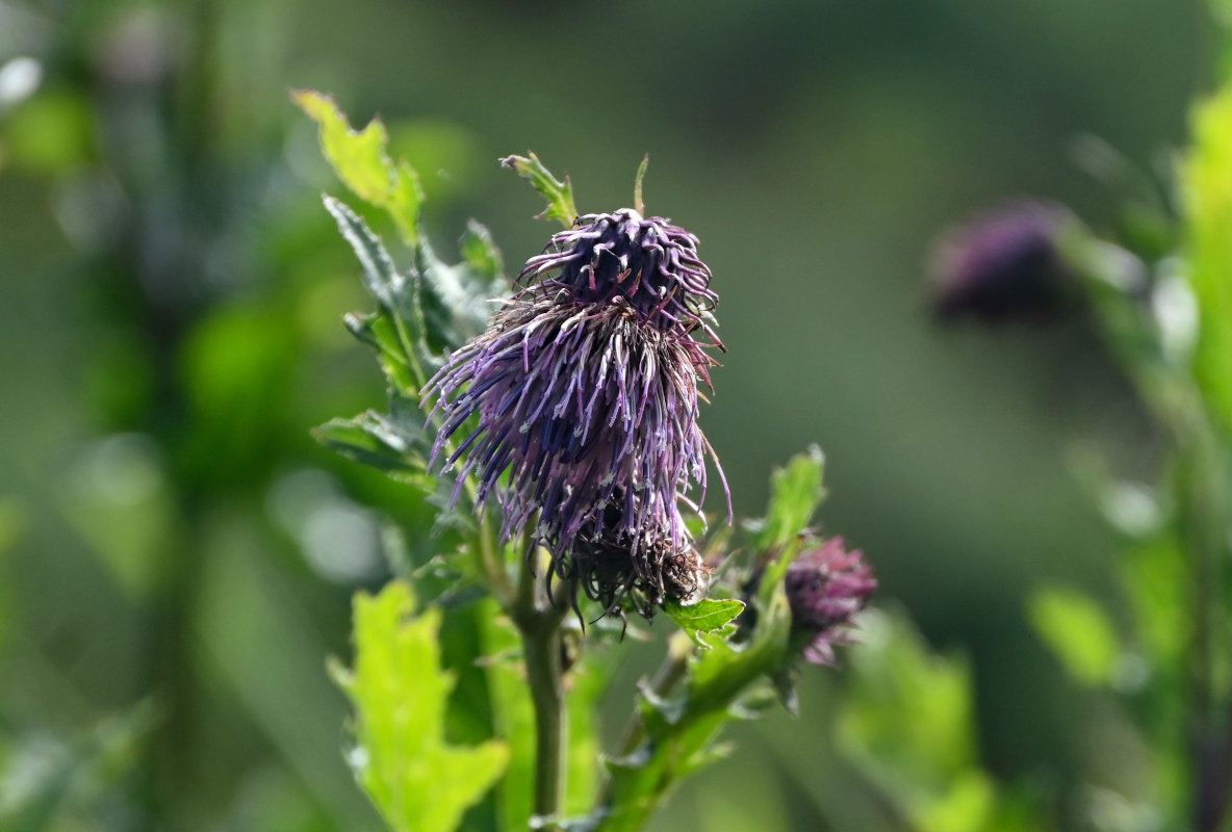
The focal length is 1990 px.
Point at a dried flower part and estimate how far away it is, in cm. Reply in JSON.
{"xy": [576, 422], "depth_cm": 21.3}
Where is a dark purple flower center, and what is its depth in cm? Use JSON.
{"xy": [631, 269], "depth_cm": 21.4}
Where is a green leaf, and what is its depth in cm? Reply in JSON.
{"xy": [392, 303], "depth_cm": 23.6}
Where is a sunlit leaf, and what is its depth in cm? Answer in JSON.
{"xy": [366, 163], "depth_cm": 24.1}
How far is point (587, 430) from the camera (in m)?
0.21
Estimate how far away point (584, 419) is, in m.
0.21
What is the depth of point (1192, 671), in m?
0.35
